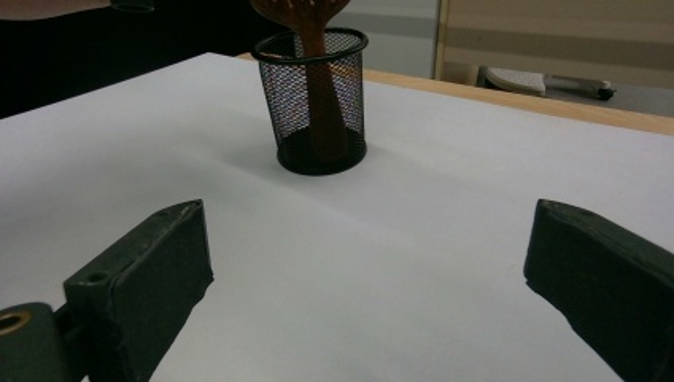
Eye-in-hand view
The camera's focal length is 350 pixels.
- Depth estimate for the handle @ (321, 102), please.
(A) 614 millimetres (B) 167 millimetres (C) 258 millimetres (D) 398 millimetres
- C
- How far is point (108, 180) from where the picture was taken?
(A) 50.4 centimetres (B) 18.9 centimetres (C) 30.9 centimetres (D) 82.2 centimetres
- C
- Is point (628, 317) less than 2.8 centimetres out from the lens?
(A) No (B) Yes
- A
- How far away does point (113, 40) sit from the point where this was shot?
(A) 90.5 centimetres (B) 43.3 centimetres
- A
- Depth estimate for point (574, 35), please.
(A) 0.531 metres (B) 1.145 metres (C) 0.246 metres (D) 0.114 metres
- B
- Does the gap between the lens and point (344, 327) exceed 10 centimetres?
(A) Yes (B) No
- A
